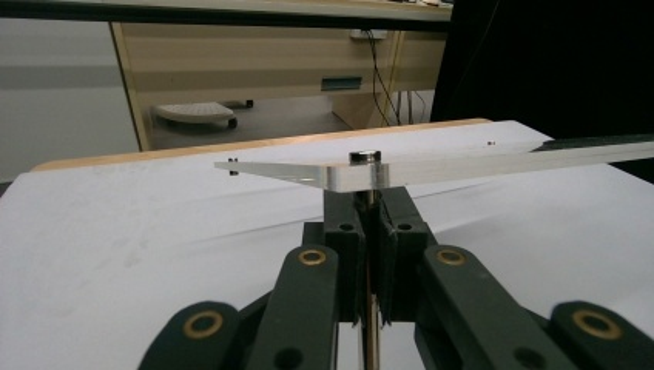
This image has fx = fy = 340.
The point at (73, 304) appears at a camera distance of 242 millimeters.
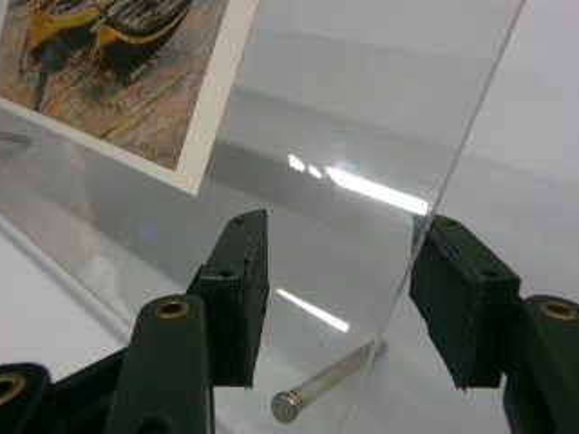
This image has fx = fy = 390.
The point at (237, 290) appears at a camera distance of 75 millimeters.
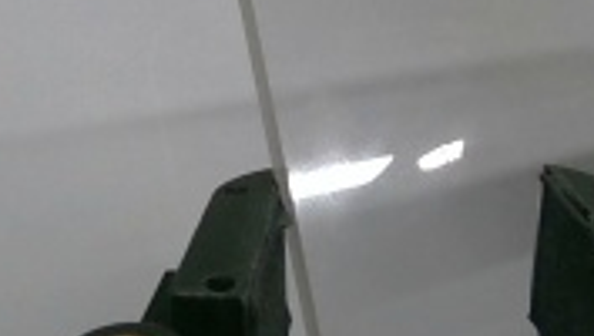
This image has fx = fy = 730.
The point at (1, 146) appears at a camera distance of 210 millimeters.
